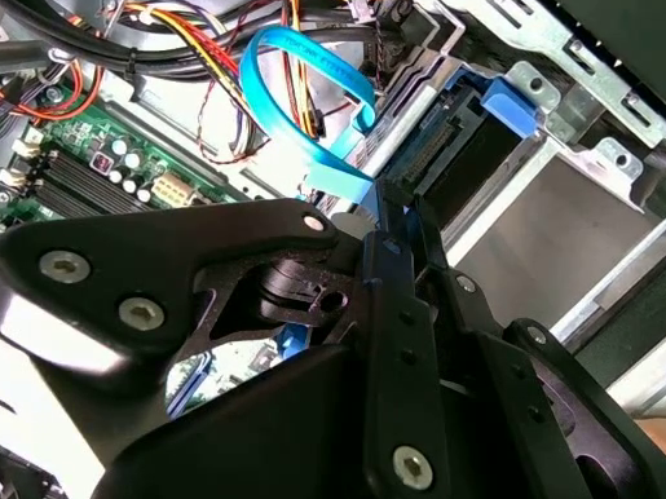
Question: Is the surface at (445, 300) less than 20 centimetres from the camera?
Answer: yes

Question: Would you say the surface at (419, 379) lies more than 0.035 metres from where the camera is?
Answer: yes

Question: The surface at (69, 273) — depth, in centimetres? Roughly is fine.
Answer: 7 centimetres from the camera.

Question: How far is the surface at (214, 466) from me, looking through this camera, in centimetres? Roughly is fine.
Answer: Maybe 6 centimetres.

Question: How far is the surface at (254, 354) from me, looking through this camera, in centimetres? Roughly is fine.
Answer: Its depth is about 35 centimetres.

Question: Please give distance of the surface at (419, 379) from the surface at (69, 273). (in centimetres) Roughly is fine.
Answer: Best guess: 5 centimetres.

